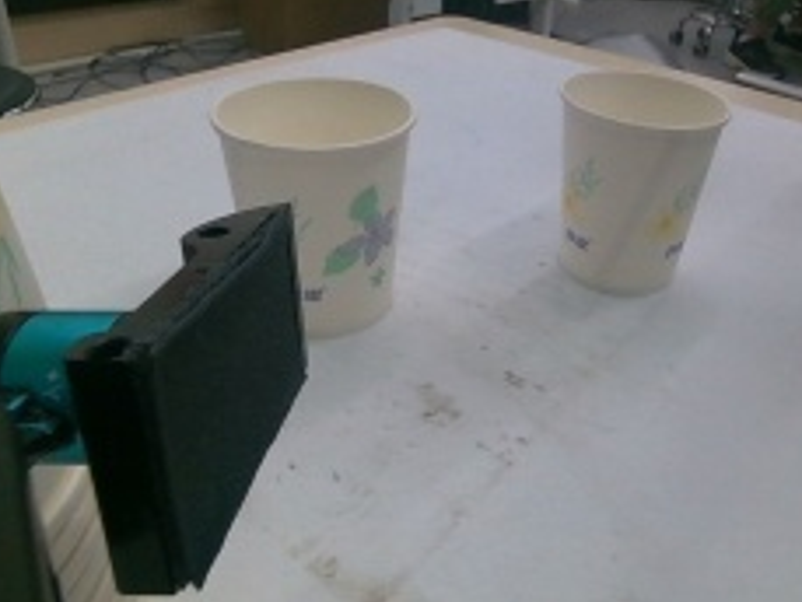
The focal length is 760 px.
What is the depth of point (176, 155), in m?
0.415
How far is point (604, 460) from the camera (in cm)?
24.5
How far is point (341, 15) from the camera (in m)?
2.688
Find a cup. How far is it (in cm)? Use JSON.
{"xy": [334, 117], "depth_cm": 30.2}
